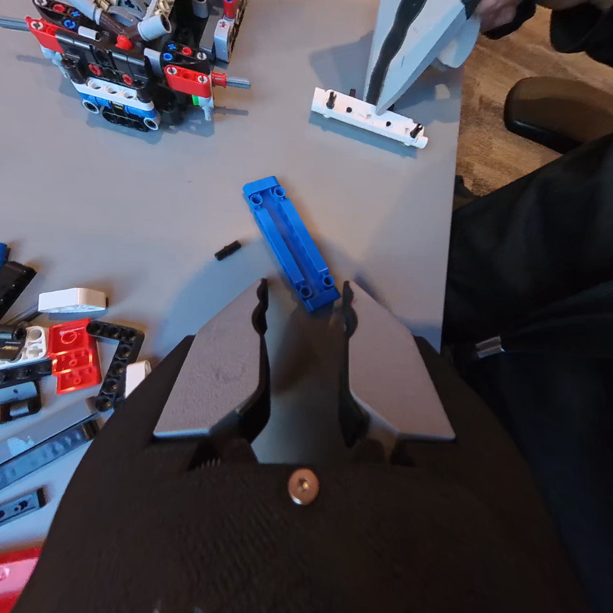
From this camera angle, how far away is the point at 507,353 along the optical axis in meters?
0.155

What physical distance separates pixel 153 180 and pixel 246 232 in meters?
0.062

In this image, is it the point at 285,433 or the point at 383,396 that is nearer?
the point at 383,396

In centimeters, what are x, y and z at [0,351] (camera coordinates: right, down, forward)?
(-13.3, 2.0, 11.2)

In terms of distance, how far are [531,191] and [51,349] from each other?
0.973ft

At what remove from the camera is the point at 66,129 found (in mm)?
149

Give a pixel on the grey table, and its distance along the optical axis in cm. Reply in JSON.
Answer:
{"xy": [166, 185], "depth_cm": 15.5}

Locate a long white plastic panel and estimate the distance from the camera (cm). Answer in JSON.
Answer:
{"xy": [368, 117], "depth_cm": 19.2}

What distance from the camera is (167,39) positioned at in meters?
0.154

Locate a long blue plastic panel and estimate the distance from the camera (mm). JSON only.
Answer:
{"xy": [291, 244], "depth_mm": 163}

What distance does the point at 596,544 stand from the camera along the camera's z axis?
0.114 metres

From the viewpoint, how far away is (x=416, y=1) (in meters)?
0.168

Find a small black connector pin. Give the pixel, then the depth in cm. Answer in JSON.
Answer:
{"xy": [228, 250], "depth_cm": 14.9}

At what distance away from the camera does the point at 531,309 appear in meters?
0.154

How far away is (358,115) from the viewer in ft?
0.621

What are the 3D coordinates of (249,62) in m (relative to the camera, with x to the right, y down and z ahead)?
(-0.042, -0.178, 0.188)

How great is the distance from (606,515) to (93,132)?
32.5 centimetres

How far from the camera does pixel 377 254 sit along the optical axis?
0.581ft

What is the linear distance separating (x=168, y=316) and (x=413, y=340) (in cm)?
12.3

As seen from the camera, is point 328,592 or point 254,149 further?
point 254,149
